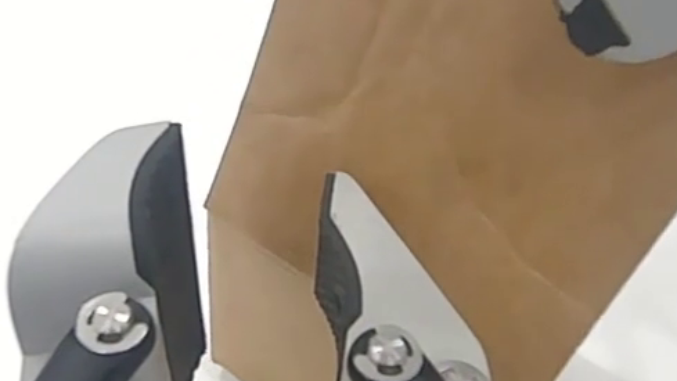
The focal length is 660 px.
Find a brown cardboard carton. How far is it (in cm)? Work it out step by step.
Location: (420, 68)
Edges: (241, 105), (636, 265)
Size in pixels = √((636 − 241)² + (265 − 105)²) = 426 px
True size ≈ 8.1 cm
Depth = focal length × true size / size in pixels = 660 × 8.1 / 426 = 12.5 cm
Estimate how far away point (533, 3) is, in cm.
11.1
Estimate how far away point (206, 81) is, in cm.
31.6
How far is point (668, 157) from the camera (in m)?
0.11
